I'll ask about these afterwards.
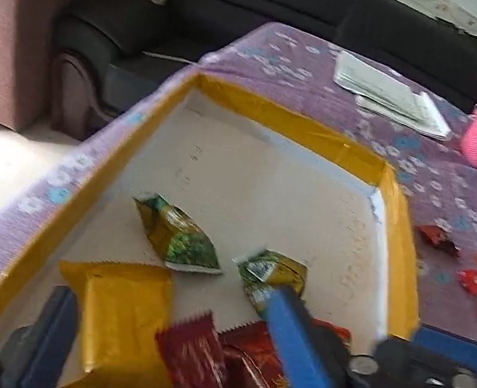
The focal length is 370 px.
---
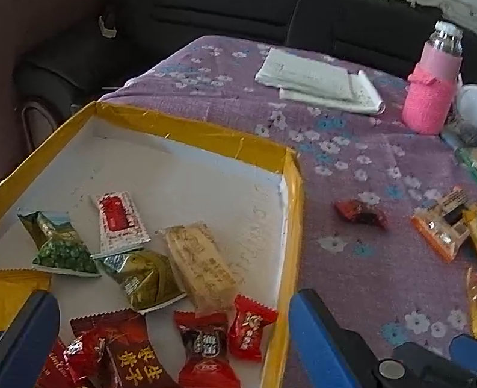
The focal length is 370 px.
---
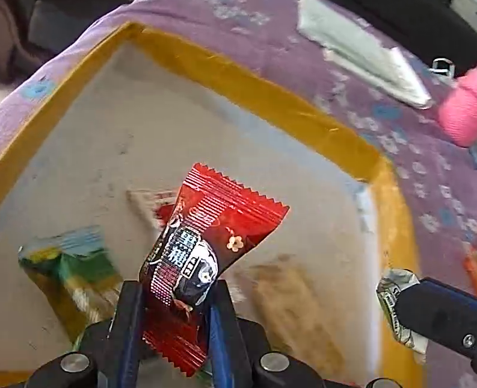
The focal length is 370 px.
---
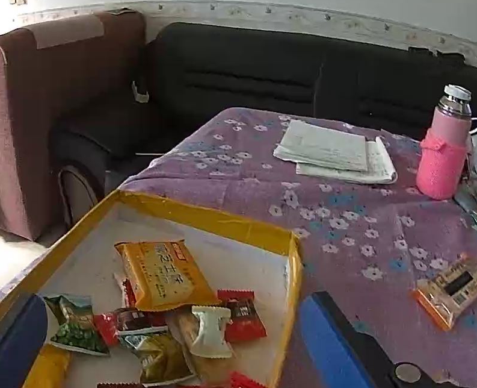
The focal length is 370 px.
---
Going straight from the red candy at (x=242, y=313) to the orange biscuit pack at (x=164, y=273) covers 83 mm.
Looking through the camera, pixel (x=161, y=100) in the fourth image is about 1684 mm away.
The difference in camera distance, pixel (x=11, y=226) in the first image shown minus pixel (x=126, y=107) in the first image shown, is -1028 mm.
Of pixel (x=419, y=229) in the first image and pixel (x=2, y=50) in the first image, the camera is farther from pixel (x=2, y=50) in the first image.
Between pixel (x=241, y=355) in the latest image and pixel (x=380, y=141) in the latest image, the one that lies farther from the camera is pixel (x=380, y=141) in the latest image.
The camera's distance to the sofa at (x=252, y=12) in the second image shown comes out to 1473 mm.
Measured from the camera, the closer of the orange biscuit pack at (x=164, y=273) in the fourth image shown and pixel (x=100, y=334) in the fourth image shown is pixel (x=100, y=334) in the fourth image shown.
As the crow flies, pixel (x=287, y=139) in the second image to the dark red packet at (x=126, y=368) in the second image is 357 mm.
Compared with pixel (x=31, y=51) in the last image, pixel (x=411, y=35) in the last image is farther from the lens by 434 mm.
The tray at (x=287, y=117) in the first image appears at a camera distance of 358 mm.
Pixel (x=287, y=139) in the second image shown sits 472 mm from the camera.
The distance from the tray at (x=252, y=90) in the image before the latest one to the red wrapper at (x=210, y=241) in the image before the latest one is 169 mm.
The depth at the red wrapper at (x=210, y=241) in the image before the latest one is 110 mm.
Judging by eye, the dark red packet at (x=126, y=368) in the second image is 179 mm from the camera.
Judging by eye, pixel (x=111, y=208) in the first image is 235 mm from the camera.
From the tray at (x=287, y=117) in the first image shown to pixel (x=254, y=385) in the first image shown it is 257 mm.
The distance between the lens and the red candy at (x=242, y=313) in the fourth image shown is 325 mm.
